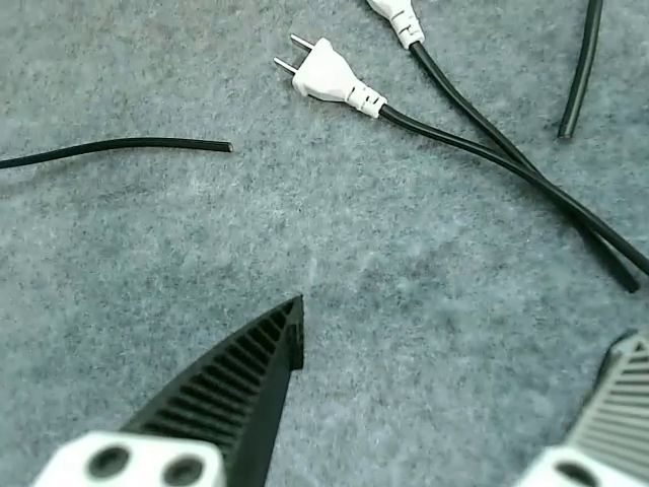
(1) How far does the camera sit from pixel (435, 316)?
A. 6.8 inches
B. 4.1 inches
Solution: A
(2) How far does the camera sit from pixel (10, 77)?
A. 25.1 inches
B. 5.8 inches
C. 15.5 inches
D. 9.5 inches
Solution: D
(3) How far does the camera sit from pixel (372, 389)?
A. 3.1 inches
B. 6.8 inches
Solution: B
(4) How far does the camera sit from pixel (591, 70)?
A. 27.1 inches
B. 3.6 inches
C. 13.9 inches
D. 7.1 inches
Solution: D
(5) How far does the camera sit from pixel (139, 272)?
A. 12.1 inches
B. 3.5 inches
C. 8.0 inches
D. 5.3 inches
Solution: C
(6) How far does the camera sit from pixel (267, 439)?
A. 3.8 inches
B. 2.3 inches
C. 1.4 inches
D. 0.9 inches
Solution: A
